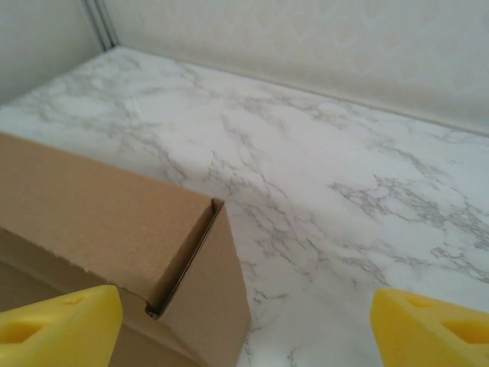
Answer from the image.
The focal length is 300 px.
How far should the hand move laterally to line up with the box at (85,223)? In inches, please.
left 2.6 inches
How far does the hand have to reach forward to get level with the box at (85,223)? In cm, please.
3.5 centimetres
